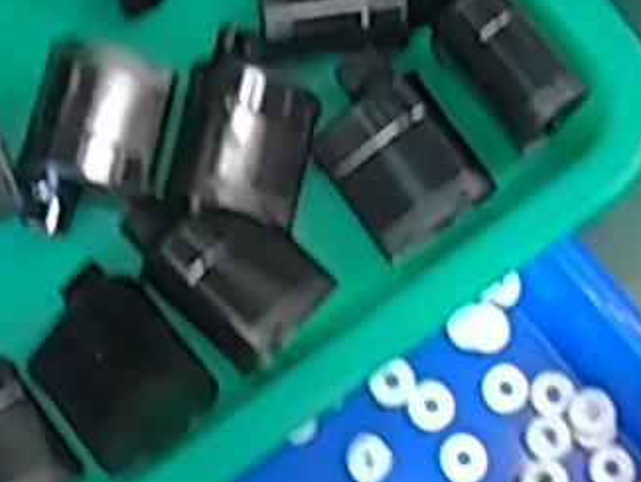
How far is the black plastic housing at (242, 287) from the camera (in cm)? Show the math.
Edge pixels: (139, 210), (285, 347)
Real size ≈ 5.6 cm
Size in pixels = √((285 − 139)² + (347 − 210)²) = 200 px
Focal length ≈ 1280 px
Depth = focal length × real size / size in pixels = 1280 × 5.6 / 200 = 35.8 cm
